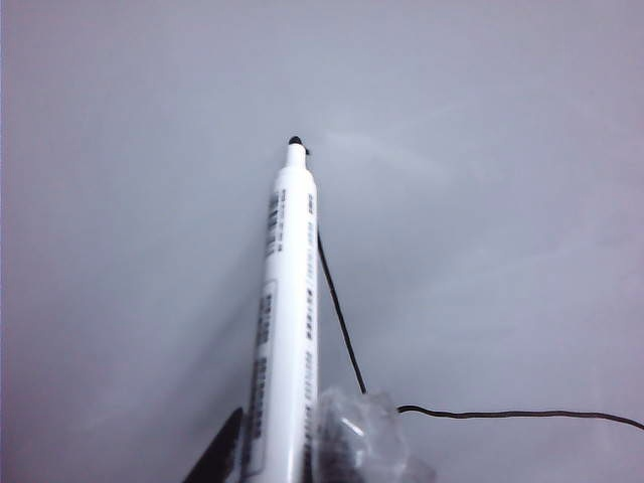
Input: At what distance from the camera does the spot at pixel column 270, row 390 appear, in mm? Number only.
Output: 95
